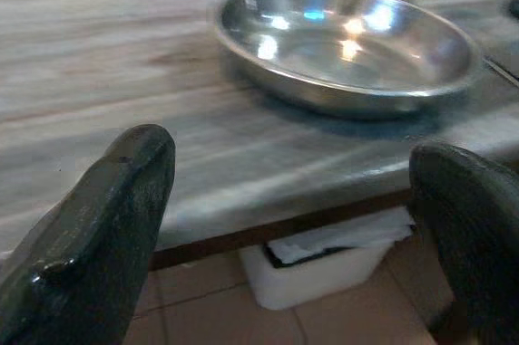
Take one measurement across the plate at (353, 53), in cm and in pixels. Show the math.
Real size ~ 13.7 cm
Endpoints: (215, 25), (474, 79)
Apparent size = sqrt((474 - 215)**2 + (79 - 25)**2) = 265 px
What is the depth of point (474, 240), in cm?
7.2
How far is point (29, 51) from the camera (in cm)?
21.9
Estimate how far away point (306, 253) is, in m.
0.676
